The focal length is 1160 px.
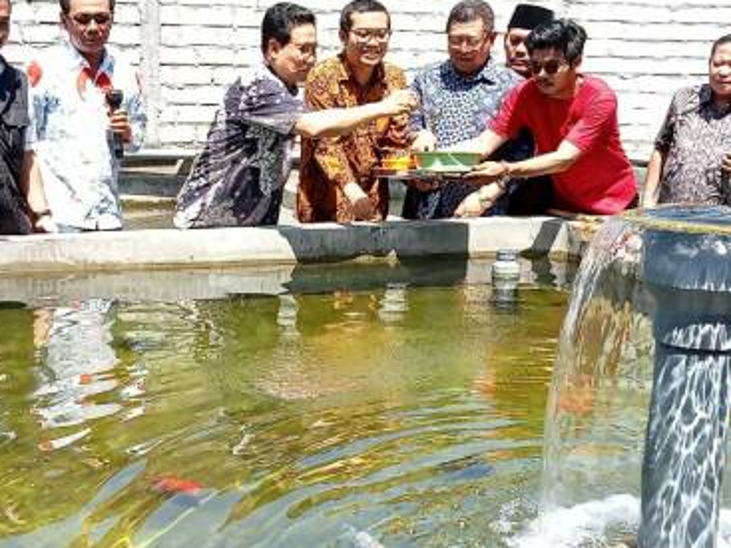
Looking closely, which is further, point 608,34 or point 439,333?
point 608,34

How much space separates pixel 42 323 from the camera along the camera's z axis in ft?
17.9

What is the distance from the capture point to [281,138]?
6.19 m

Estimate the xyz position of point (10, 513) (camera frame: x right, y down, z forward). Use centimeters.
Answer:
(-107, 72, 342)

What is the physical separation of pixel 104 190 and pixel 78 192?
0.14m

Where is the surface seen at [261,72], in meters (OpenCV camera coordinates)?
(-0.52, -1.01, 5.88)

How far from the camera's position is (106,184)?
6.15 metres

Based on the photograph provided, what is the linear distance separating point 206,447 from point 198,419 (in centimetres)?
28

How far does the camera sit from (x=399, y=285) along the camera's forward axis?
6.48 meters

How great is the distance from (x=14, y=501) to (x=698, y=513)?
6.59ft

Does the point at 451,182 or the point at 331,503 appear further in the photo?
the point at 451,182

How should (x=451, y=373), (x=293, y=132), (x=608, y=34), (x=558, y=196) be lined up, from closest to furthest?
(x=451, y=373), (x=293, y=132), (x=558, y=196), (x=608, y=34)

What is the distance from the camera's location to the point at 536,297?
6319 millimetres

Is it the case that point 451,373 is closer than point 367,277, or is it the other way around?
point 451,373

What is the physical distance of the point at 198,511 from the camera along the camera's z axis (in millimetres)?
3509

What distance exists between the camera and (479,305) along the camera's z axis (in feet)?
20.1

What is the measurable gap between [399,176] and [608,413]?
2105 millimetres

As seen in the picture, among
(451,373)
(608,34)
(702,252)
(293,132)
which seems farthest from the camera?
(608,34)

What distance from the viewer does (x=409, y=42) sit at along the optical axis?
16.0 m

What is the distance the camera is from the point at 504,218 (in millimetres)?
7027

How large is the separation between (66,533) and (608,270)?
175 centimetres

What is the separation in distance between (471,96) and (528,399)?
8.83 feet

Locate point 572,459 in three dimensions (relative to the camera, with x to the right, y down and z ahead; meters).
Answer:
(0.71, 0.64, 4.02)
